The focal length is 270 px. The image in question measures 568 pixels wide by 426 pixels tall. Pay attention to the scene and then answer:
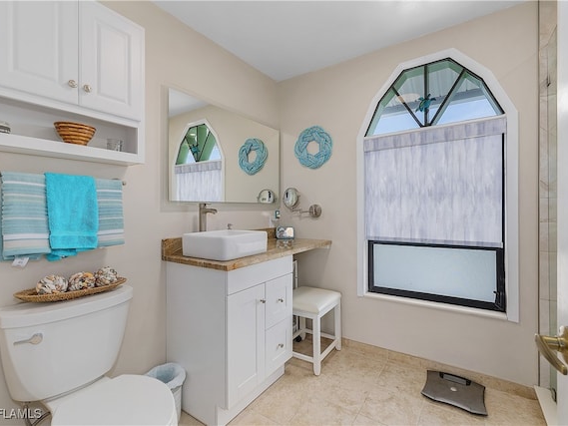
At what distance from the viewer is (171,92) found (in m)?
1.87

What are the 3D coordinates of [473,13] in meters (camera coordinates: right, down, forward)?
(1.31, -1.37, 1.85)

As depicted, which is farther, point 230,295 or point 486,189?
point 486,189

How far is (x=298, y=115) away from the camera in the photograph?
2718 millimetres

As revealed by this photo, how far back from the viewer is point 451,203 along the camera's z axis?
2005 millimetres

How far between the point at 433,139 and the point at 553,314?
4.46ft

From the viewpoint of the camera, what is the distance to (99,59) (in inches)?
53.6

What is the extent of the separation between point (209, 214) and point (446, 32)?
2.25m

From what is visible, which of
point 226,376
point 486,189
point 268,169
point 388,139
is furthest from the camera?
point 268,169

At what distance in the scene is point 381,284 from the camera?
238 cm

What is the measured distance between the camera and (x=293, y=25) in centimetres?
199

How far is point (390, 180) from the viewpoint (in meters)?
2.24

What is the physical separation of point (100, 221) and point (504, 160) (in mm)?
2515

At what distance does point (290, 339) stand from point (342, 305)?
0.63 m

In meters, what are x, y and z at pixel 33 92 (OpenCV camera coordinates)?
(-1.03, -0.50, 1.17)

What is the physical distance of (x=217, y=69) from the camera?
221 centimetres

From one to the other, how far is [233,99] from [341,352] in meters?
2.36

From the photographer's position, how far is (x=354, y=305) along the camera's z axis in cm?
240

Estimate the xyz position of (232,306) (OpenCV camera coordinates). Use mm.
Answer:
(-289, 529, 1554)

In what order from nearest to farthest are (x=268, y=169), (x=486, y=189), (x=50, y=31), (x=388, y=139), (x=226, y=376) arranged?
(x=50, y=31) → (x=226, y=376) → (x=486, y=189) → (x=388, y=139) → (x=268, y=169)

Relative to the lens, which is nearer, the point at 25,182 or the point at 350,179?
the point at 25,182

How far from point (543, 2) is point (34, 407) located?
3588 millimetres

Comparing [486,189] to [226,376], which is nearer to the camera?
[226,376]
